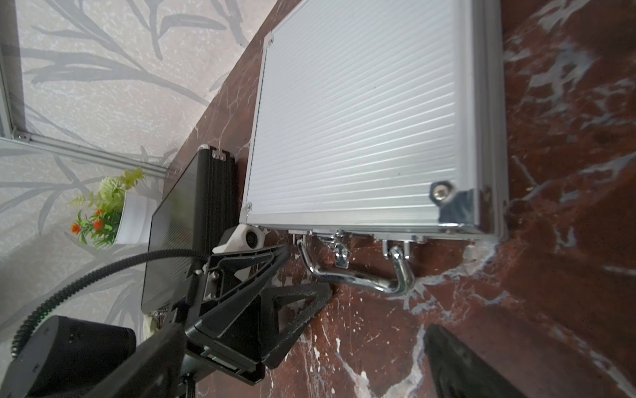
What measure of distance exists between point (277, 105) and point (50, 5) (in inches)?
20.75

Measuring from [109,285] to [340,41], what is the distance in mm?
882

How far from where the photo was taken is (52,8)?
40.9 centimetres

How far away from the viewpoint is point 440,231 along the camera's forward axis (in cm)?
11.8

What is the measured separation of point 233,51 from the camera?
52.9 cm

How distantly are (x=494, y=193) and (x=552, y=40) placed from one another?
0.103 meters

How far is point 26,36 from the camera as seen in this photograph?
1.442ft

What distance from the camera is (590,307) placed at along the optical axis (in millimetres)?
124

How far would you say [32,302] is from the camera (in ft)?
1.888

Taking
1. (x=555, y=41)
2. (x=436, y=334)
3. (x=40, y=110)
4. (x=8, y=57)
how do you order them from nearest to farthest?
(x=436, y=334), (x=555, y=41), (x=8, y=57), (x=40, y=110)

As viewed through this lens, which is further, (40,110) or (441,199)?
(40,110)

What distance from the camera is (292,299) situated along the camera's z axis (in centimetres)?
23.2

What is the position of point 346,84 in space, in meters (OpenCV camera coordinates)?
(0.019, -0.075, 0.174)

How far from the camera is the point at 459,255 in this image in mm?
164

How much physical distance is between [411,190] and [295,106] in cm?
13.1

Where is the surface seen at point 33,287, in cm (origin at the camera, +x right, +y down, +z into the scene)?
(-72.8, 21.0, 58.4)

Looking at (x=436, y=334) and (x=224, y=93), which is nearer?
(x=436, y=334)

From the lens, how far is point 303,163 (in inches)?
7.58

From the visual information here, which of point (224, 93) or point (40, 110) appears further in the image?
point (40, 110)

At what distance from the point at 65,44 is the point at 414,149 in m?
0.708

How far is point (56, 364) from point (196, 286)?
9.3 cm

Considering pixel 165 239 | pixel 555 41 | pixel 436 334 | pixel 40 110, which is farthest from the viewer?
pixel 40 110

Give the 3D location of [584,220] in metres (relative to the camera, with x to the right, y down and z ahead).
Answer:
(0.130, 0.009, 0.130)
